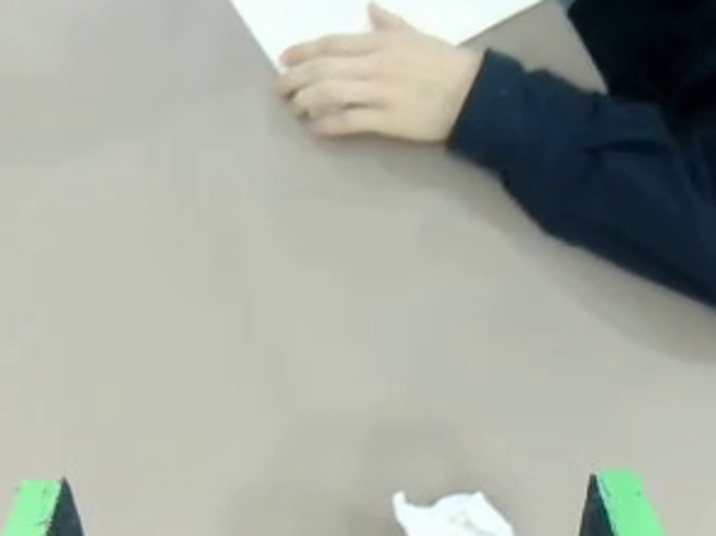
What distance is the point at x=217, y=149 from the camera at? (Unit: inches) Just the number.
24.0

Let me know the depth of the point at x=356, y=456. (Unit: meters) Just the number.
0.555

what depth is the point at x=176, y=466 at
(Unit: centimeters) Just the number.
55.3

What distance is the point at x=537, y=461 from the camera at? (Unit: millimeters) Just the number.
555

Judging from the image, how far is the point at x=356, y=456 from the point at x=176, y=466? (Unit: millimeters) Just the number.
116

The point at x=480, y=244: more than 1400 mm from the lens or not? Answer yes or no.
No.

